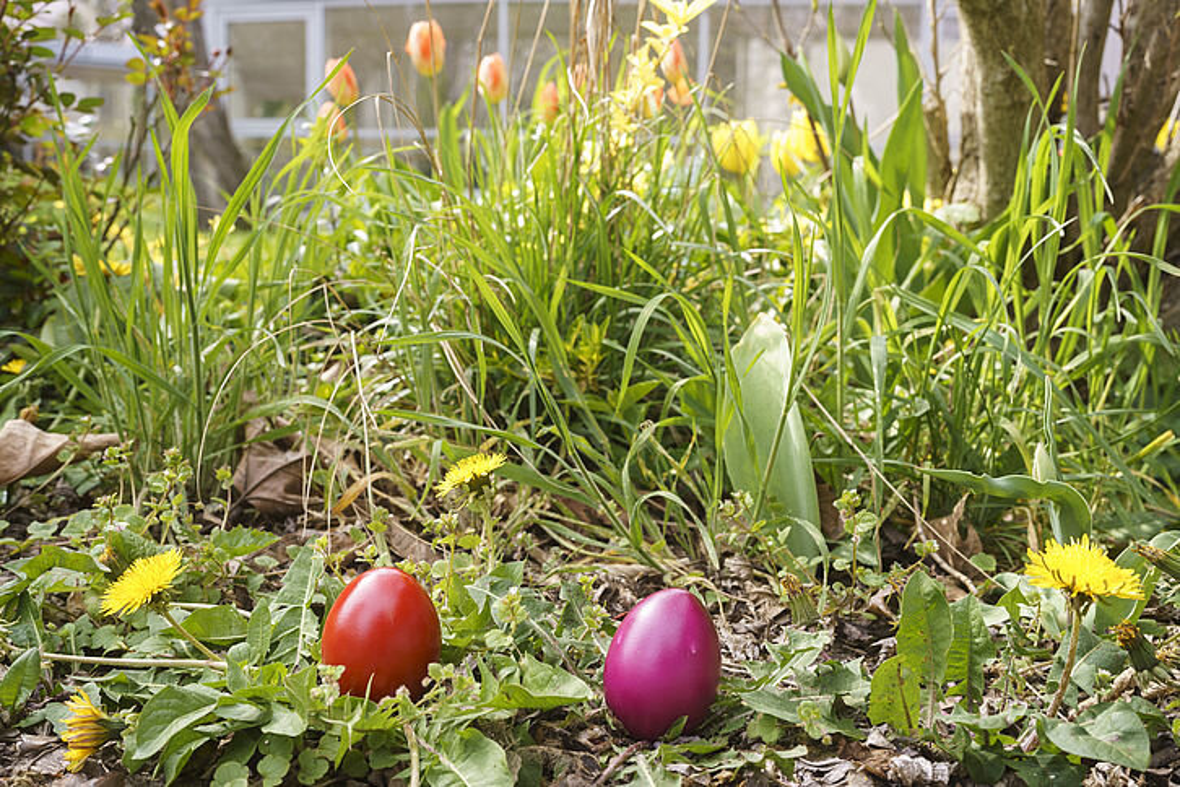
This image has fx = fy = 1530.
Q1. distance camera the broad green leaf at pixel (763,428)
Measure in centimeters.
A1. 77.6 cm or so.

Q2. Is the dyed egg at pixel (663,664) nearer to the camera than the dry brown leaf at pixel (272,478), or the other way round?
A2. The dyed egg, I think.

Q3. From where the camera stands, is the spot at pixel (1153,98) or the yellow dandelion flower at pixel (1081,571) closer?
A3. The yellow dandelion flower at pixel (1081,571) is nearer the lens.

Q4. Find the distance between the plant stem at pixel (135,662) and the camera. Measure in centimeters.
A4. It's about 61.9 cm away.

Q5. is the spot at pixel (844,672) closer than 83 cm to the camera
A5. yes

